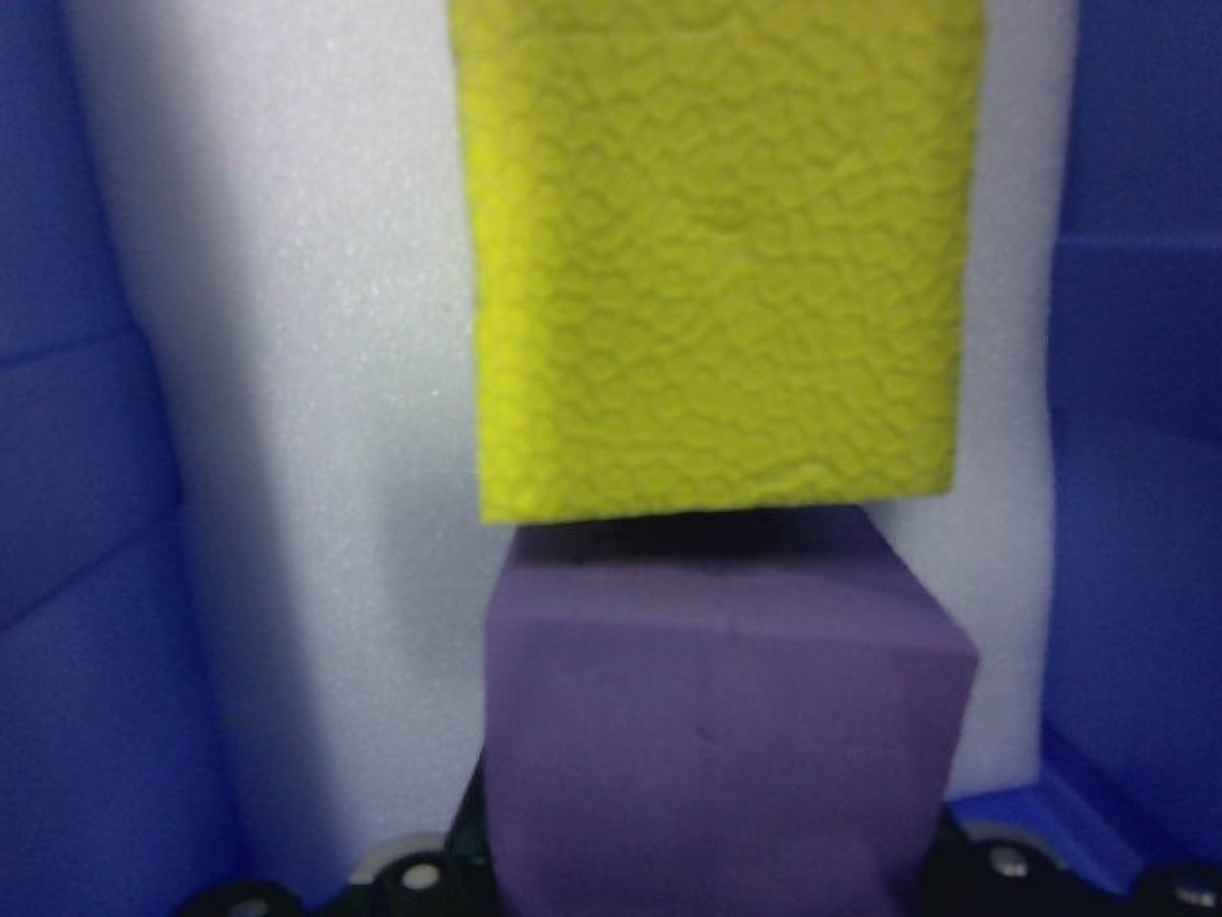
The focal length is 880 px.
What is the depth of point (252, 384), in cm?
15.7
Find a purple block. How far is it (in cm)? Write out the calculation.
Pixel: (728, 696)
Edge pixels: (487, 712), (961, 712)
Apparent size = 961 − 487 = 474 px
True size ≈ 5.5 cm
Depth = focal length × true size / apparent size = 880 × 5.5 / 474 = 10.2 cm
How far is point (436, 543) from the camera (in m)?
0.17
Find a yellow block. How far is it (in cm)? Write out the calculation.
Pixel: (718, 186)
Edge pixels: (478, 260), (963, 260)
Apparent size = 963 − 478 = 485 px
True size ≈ 5.6 cm
Depth = focal length × true size / apparent size = 880 × 5.6 / 485 = 10.2 cm
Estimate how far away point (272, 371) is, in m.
0.16
